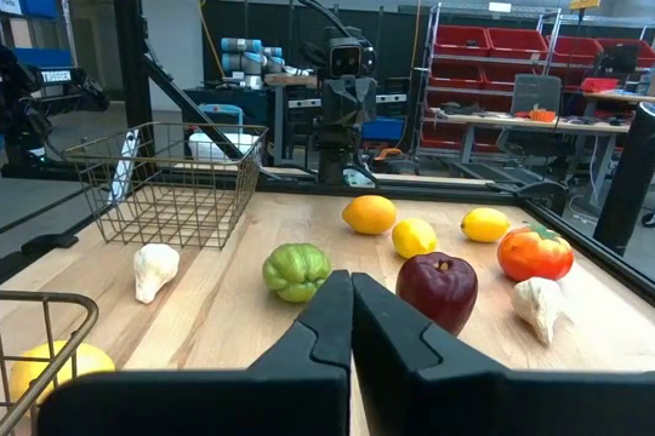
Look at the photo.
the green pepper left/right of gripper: Left
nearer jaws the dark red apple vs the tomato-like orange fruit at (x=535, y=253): The dark red apple
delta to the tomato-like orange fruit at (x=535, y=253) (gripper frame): Right 24.2 cm / down 13.9 cm / forward 31.3 cm
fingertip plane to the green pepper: 25.0 cm
